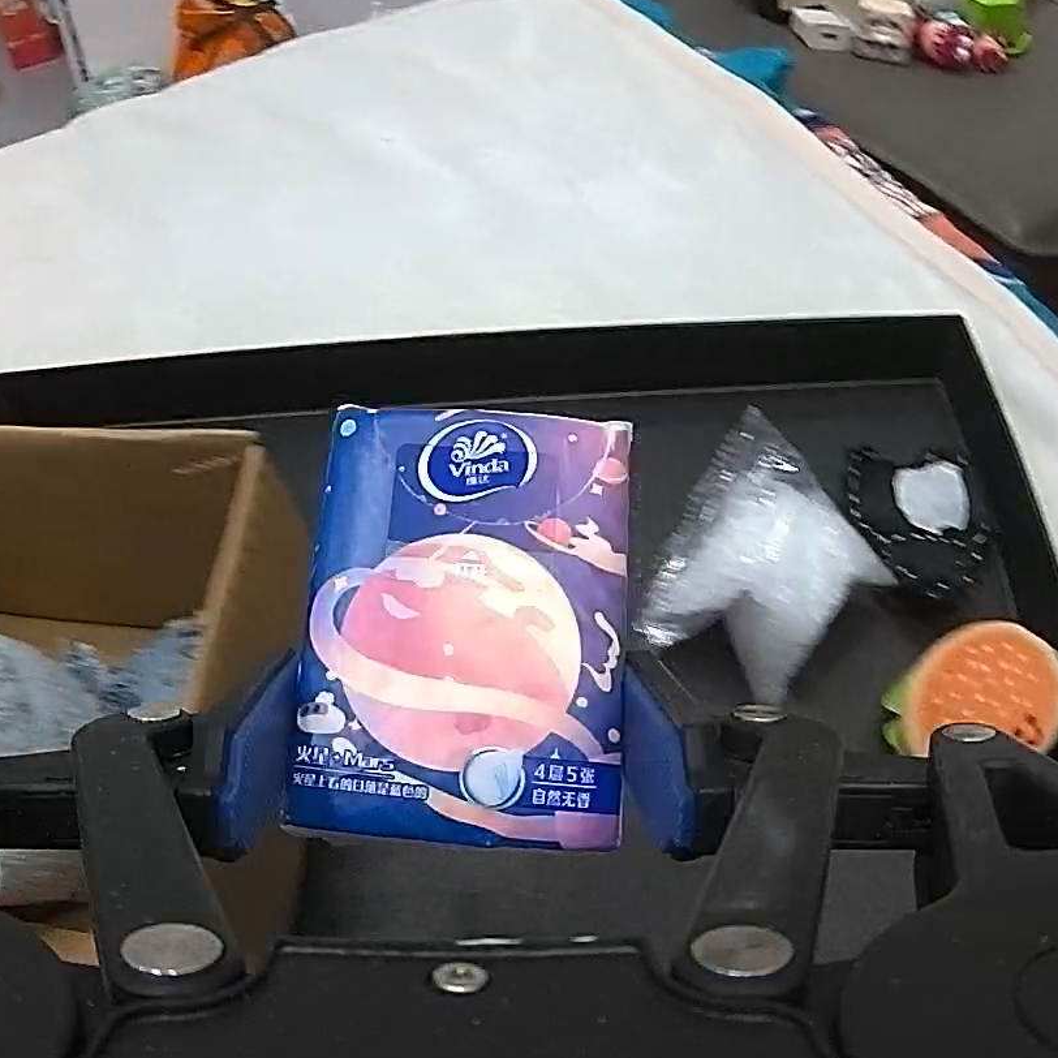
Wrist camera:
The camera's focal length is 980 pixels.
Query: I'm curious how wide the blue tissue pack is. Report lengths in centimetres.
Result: 4.2
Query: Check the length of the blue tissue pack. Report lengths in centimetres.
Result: 6.0
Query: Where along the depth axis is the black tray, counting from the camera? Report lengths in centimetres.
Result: 36.4
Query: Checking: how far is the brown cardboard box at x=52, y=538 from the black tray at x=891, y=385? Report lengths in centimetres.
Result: 31.6
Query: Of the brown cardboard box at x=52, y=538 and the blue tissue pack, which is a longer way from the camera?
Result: brown cardboard box
